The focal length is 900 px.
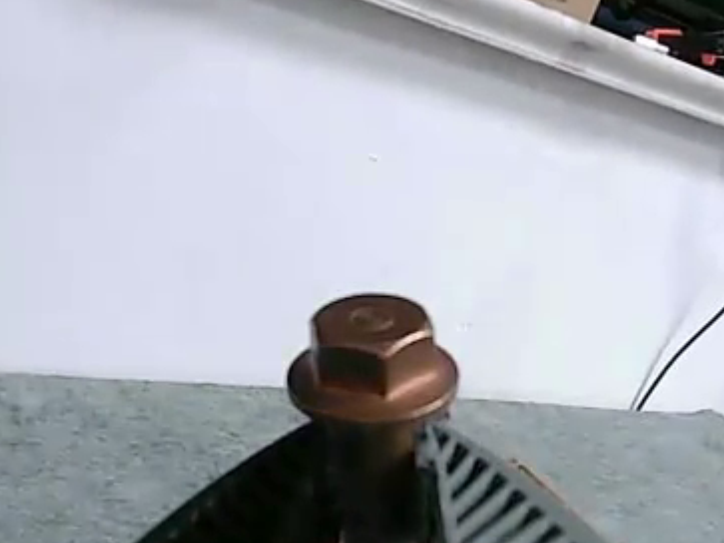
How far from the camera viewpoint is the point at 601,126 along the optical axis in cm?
60.5

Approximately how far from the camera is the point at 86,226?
473 mm

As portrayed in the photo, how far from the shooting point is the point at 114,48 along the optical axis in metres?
0.445

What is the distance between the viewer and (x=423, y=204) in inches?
22.29

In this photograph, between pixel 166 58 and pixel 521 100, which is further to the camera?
pixel 521 100

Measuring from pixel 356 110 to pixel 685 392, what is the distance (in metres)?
0.418

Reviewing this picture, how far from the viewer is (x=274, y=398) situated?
548mm

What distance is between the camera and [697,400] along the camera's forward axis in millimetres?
772

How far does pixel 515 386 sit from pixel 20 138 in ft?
1.283

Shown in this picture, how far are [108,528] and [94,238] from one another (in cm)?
16.3

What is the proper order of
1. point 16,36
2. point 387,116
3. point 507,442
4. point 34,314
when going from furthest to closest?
point 507,442
point 387,116
point 34,314
point 16,36

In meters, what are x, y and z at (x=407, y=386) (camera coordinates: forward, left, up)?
(0.105, -0.005, -0.013)

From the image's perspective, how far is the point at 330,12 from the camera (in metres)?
0.486

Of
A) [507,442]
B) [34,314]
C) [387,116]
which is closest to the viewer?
[34,314]

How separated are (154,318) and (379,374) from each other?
1.399 feet

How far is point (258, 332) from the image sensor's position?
0.547m

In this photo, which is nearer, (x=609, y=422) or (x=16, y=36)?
(x=16, y=36)

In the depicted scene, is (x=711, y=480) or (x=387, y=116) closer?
(x=387, y=116)

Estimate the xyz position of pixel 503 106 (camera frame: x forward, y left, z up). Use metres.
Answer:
(0.563, -0.088, 0.102)

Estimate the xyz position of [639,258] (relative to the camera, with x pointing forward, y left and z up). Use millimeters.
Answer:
(674, -208, 10)

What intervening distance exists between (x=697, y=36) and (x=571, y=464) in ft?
0.987

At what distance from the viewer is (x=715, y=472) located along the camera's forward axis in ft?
2.191

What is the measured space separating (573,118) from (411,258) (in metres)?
0.140
